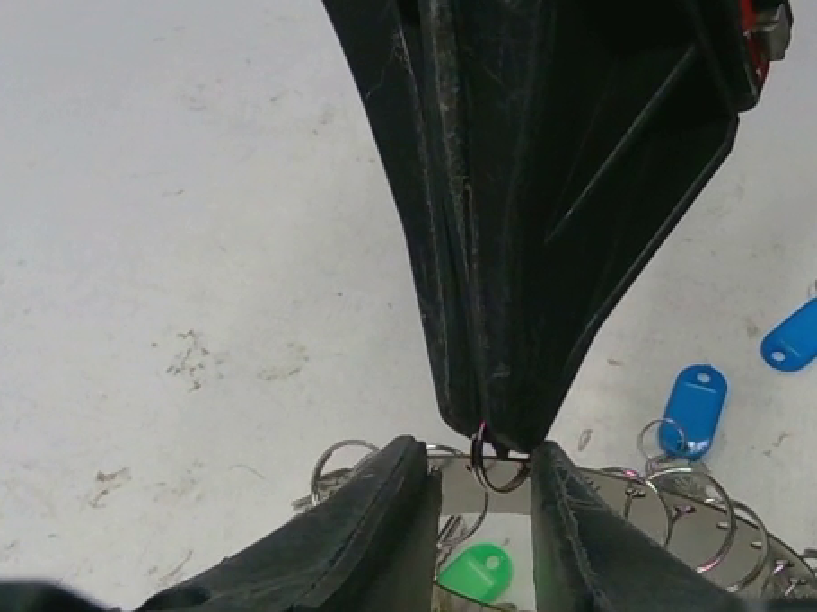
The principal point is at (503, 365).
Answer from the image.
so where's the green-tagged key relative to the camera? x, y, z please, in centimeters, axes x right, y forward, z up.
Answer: -1.0, 29.5, -8.0
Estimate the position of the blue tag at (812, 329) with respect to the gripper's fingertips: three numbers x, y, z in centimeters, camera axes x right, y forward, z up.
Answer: 14.4, 20.0, 3.3
